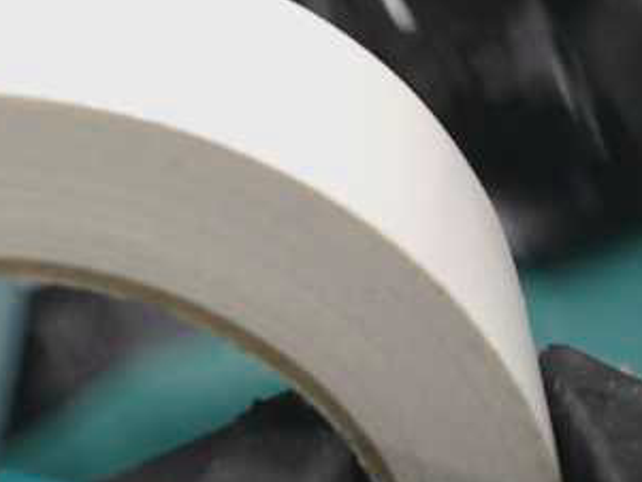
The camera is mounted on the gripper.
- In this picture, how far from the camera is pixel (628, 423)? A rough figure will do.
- 11 centimetres
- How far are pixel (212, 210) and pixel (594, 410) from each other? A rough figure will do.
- 4 centimetres
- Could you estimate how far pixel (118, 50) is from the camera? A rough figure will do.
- 11 centimetres
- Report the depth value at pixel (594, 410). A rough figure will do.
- 12 centimetres
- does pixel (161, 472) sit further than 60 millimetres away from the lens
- yes
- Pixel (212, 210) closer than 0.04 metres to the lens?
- no
